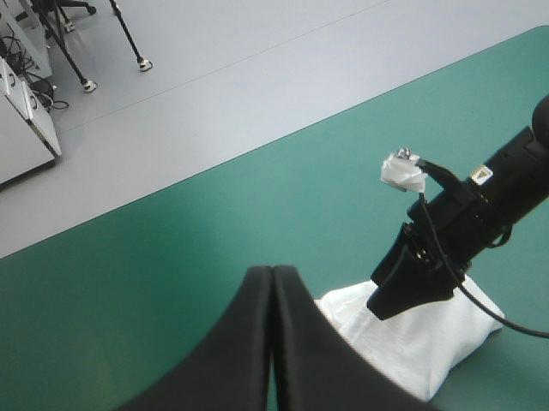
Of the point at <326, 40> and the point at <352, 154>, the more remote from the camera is the point at <326, 40>.
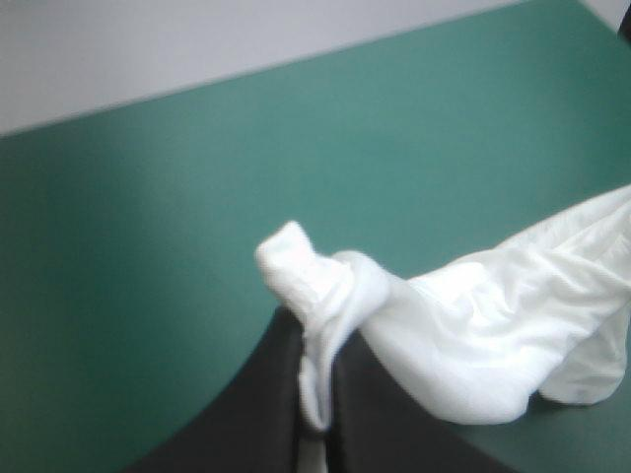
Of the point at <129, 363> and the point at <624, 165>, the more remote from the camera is the point at <624, 165>.
